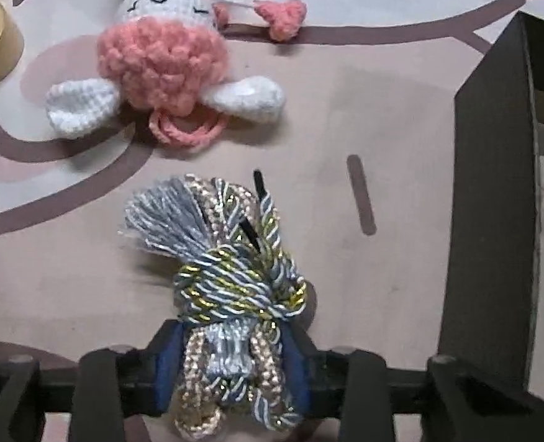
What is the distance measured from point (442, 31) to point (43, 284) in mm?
234

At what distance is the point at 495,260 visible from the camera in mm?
148

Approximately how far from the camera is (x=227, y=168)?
0.651 feet

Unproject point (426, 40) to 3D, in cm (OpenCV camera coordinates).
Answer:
(8.2, -9.3, 22.0)

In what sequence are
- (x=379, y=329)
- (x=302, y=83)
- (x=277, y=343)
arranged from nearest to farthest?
(x=277, y=343), (x=379, y=329), (x=302, y=83)

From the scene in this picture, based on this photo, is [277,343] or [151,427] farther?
[151,427]

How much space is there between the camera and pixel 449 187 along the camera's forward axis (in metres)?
0.200

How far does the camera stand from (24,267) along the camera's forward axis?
0.604 feet

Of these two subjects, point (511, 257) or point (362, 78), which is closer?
point (511, 257)

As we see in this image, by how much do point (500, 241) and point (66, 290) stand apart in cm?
17.2

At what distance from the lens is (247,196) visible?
151 millimetres

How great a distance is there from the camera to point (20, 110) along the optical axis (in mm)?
203

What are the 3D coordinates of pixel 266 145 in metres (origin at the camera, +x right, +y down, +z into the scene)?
(-0.002, -0.033, 0.201)

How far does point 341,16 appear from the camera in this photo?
22.0 cm

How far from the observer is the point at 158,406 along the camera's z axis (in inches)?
3.68

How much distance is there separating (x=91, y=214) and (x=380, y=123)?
13.6 cm

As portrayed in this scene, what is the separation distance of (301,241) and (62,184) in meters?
0.110

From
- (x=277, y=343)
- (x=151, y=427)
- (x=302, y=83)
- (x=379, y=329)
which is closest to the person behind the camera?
(x=277, y=343)

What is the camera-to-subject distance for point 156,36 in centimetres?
16.1

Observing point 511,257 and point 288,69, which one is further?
point 288,69

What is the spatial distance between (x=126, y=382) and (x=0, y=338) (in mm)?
123

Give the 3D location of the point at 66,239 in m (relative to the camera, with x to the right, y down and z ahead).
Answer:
(-0.089, 0.008, 0.188)
